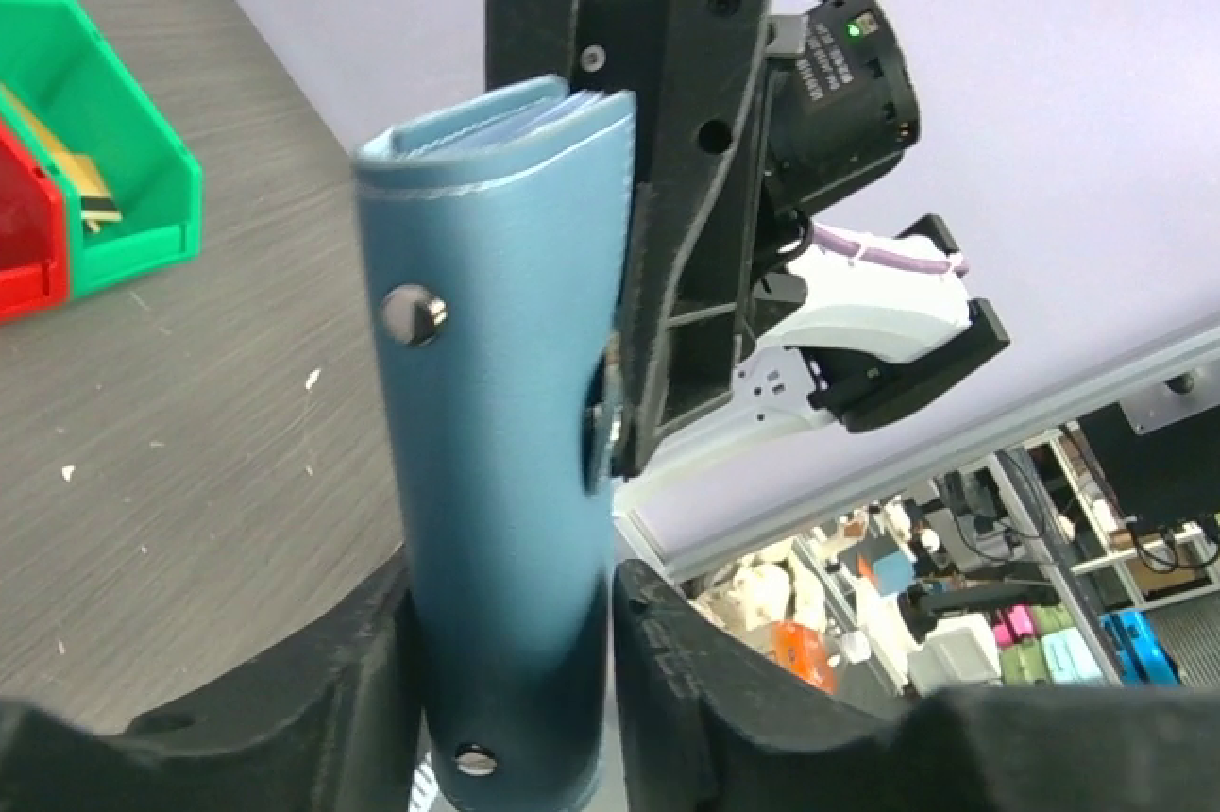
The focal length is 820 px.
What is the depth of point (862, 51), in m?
0.253
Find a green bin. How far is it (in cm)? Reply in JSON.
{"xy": [27, 46], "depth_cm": 53.8}
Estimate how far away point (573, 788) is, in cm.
12.5
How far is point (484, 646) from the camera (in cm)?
11.1
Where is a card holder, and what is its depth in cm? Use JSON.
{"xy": [493, 180], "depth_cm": 8.1}
